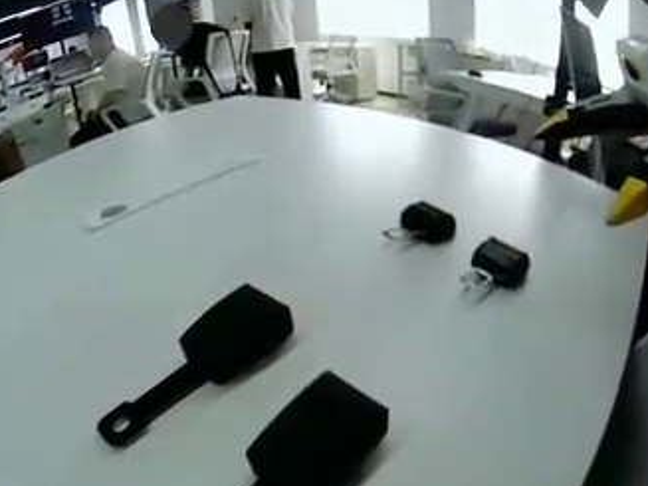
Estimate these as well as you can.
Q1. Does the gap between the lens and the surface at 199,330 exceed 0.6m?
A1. no

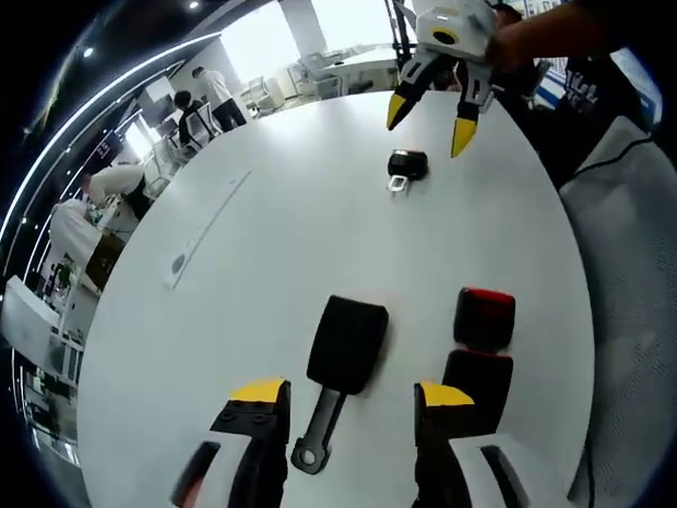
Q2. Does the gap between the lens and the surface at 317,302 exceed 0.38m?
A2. no

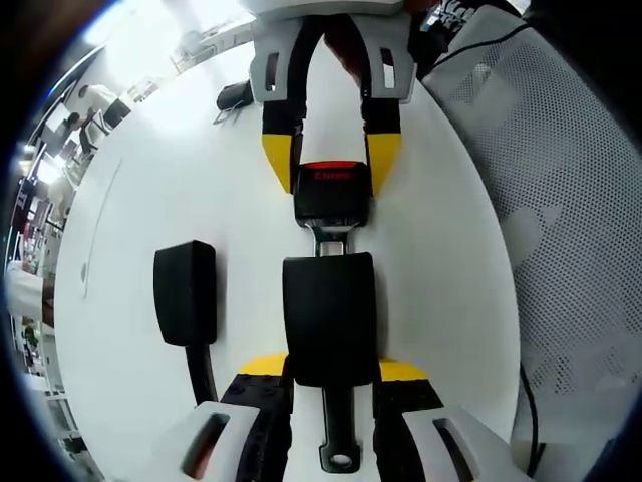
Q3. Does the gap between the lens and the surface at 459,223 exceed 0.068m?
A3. yes

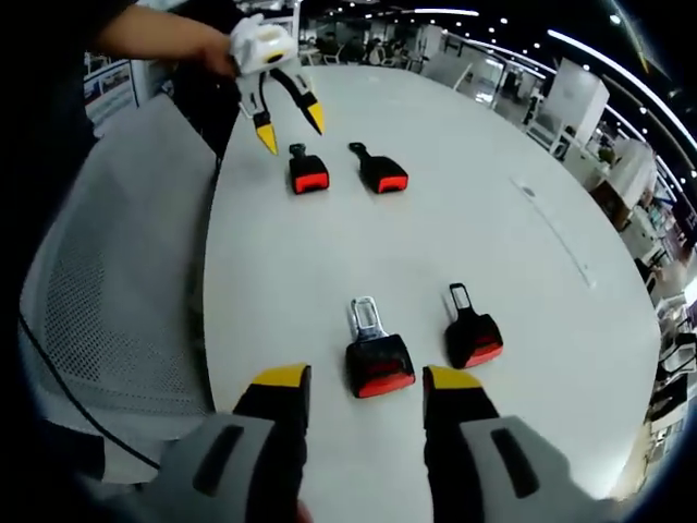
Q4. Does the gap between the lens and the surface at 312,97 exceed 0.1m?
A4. yes

